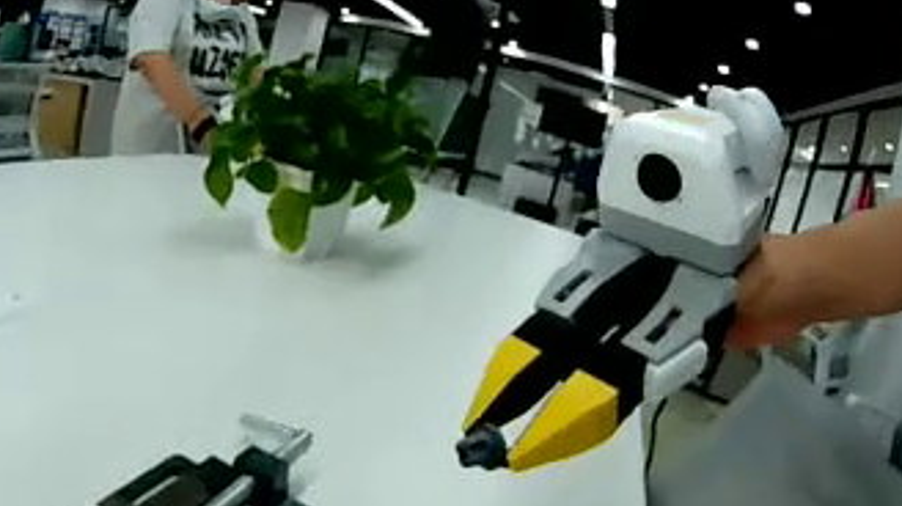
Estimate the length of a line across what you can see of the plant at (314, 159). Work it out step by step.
True size ≈ 28.1 cm
Edge pixels: (213, 149), (409, 170)
Size in the image = √((409 − 213)² + (170 − 149)²) = 197 px
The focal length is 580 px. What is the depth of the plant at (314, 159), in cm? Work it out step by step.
Distance = focal length × true size ÷ size in the image = 580 × 28.1 ÷ 197 = 82.7 cm
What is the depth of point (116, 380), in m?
0.43
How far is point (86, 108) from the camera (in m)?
3.97
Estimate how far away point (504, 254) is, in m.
1.24
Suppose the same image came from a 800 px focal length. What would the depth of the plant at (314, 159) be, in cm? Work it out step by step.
Distance = focal length × true size ÷ size in the image = 800 × 28.1 ÷ 197 = 114.1 cm
